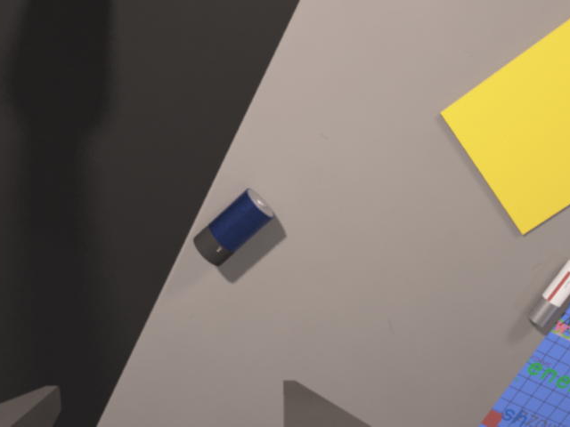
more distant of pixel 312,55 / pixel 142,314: Pixel 142,314
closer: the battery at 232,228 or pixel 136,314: The battery at 232,228
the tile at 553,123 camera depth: 351 mm
